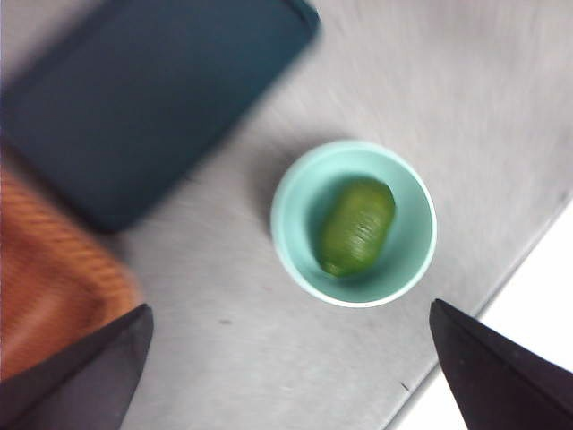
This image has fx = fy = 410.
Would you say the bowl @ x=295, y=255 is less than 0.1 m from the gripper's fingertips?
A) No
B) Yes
A
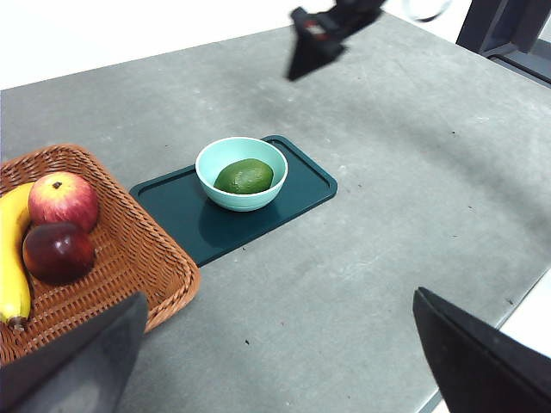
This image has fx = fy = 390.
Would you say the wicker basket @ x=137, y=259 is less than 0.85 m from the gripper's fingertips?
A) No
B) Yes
B
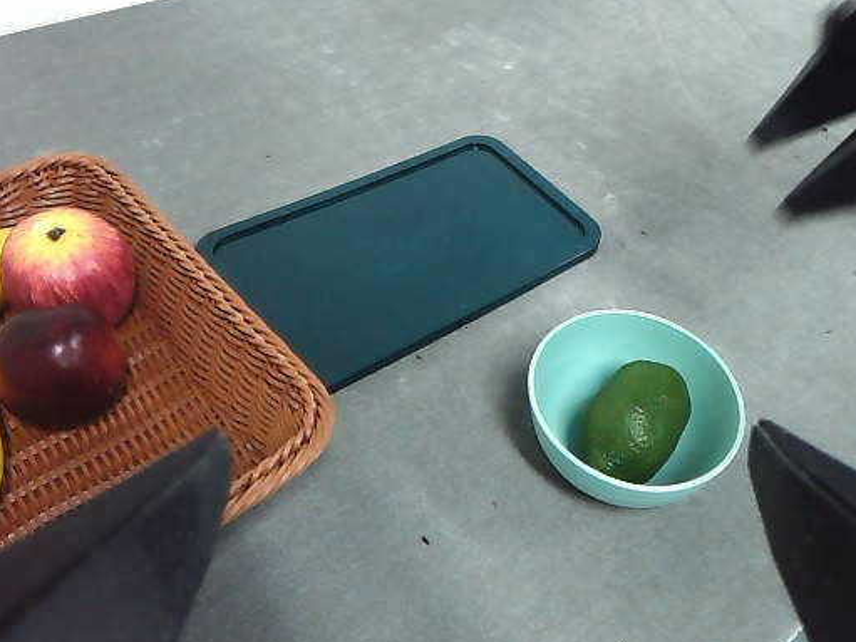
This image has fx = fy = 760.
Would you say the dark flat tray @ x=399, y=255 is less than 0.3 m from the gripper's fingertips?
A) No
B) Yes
A
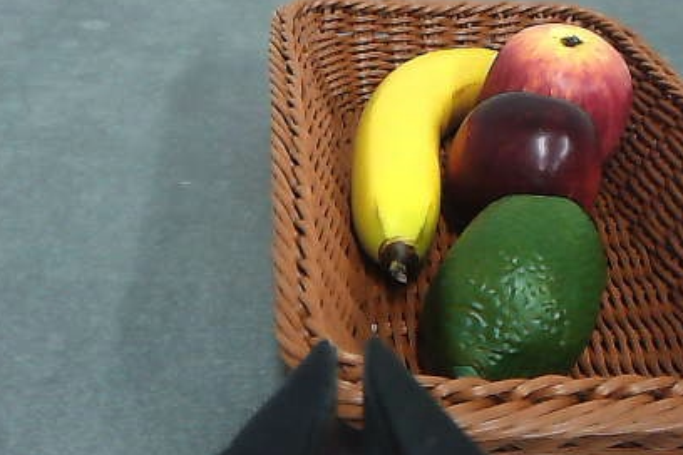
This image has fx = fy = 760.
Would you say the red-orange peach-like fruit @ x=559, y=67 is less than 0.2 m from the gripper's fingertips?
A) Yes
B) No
B
